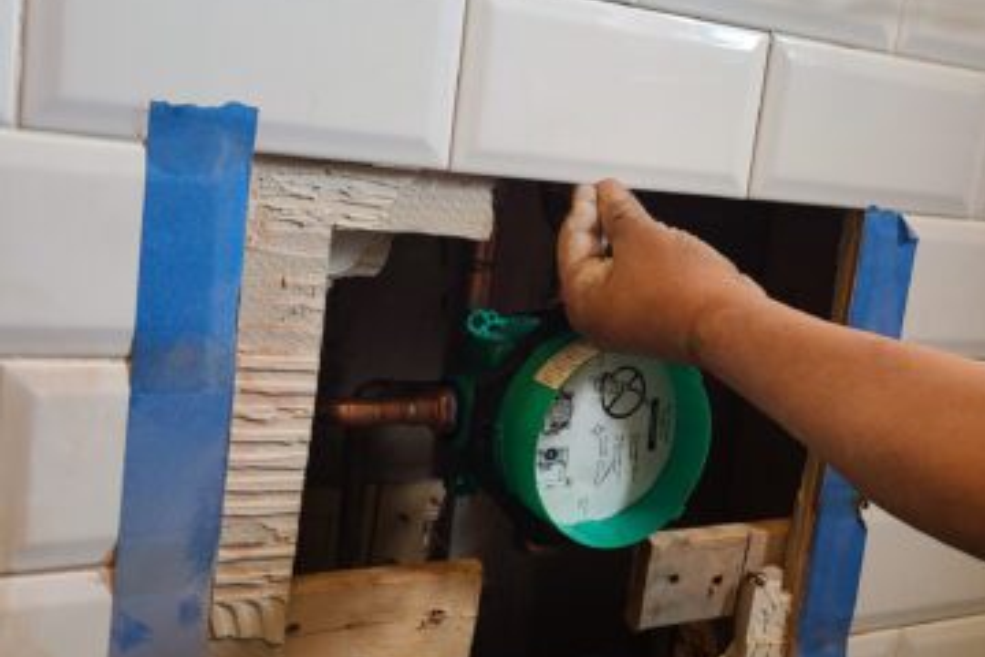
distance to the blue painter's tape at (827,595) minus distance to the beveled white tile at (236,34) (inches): 7.0
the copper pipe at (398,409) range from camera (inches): 27.2
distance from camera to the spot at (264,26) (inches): 23.7
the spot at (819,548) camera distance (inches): 30.3
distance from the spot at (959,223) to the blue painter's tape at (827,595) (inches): 7.2
